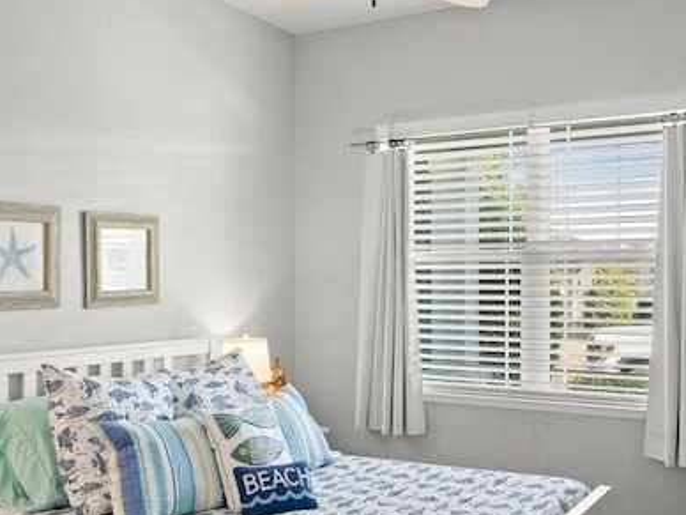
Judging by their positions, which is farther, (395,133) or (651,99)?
(395,133)

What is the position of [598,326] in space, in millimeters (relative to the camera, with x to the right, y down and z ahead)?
(1222, 330, 3881)

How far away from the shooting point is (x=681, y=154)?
360 cm

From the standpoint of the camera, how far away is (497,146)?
4197 millimetres

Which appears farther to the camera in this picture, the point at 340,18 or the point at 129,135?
the point at 340,18

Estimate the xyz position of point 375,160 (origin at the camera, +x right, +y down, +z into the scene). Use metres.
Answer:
(0.18, -0.53, 4.49)

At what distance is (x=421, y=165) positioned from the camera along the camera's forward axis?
14.5ft

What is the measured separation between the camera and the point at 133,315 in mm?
3795

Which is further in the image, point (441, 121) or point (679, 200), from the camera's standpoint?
point (441, 121)

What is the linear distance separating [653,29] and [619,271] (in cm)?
113

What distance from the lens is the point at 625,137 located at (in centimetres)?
382

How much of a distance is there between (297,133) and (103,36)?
141cm

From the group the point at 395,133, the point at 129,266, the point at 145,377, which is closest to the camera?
the point at 145,377

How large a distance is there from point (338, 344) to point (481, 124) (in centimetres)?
146

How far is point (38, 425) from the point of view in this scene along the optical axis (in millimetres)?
2877

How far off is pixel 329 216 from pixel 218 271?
772 mm

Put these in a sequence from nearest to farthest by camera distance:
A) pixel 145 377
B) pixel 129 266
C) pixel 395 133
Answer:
pixel 145 377 → pixel 129 266 → pixel 395 133

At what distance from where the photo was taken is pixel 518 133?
13.5 feet

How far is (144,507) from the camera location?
2622 mm

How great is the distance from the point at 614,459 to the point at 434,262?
135 cm

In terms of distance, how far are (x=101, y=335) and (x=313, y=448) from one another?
105cm

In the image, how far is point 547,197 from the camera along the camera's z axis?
403cm

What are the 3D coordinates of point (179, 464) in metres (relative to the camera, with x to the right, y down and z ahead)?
(-0.54, 0.68, 2.75)
